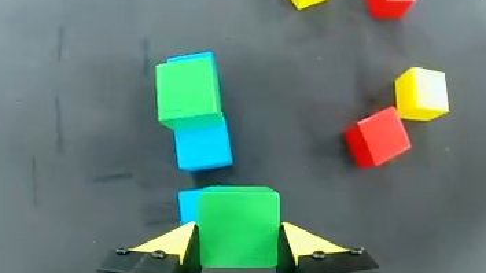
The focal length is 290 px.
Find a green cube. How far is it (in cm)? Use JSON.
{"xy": [239, 217], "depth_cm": 10.1}
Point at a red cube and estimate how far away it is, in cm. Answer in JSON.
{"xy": [379, 137], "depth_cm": 16.6}
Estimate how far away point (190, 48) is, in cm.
21.4
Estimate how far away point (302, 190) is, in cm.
18.9
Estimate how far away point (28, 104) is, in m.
0.208
